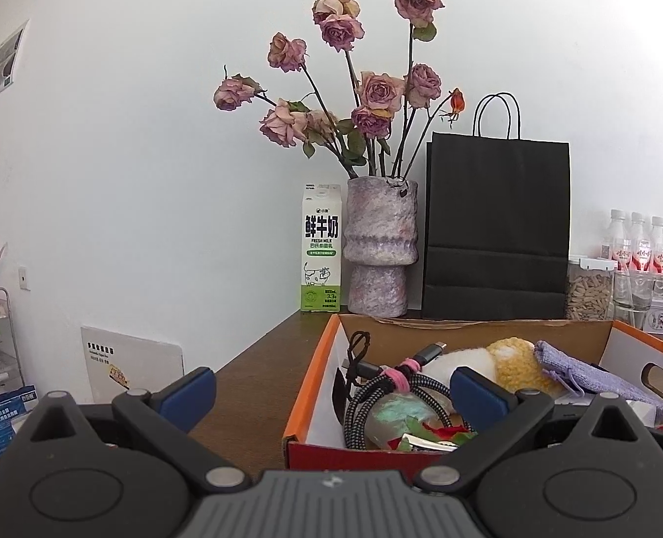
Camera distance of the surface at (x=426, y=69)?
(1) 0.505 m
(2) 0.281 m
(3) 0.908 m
(1) 0.505 m
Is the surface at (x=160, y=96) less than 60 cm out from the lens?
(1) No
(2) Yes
(1) No
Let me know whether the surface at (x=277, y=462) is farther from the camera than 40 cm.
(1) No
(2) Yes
(1) No
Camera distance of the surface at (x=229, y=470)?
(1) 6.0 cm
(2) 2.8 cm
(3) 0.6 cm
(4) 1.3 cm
(1) 6.0 cm
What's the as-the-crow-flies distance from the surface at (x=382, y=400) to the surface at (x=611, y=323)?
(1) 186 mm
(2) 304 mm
(2) 304 mm
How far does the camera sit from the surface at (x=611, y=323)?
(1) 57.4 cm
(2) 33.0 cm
(2) 33.0 cm
